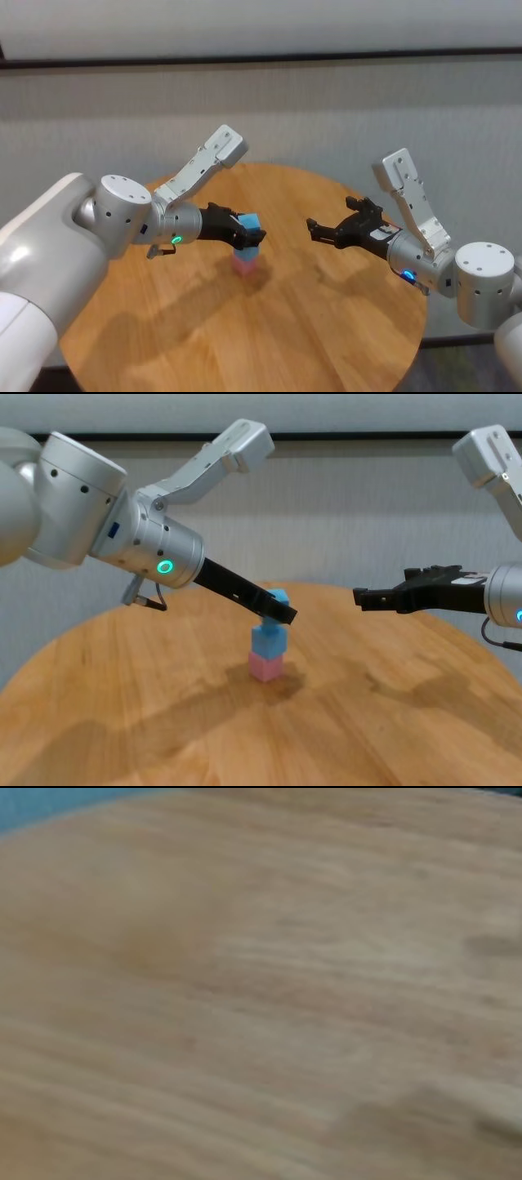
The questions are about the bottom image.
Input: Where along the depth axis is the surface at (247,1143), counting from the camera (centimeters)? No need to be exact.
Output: 29
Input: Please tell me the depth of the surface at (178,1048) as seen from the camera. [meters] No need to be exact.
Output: 0.31
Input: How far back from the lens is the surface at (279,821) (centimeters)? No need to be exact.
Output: 39
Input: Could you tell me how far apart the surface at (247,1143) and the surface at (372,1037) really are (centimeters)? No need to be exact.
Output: 7
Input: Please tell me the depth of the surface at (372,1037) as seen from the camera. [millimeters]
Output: 310
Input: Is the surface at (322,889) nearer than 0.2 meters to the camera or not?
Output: no
